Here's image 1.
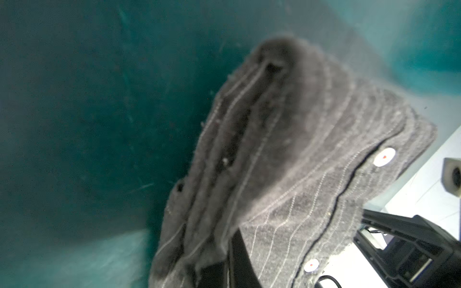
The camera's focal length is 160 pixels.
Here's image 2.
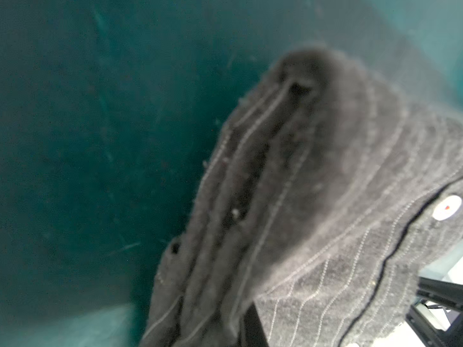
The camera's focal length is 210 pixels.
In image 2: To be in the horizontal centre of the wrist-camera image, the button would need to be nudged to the left.
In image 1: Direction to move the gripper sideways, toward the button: right.
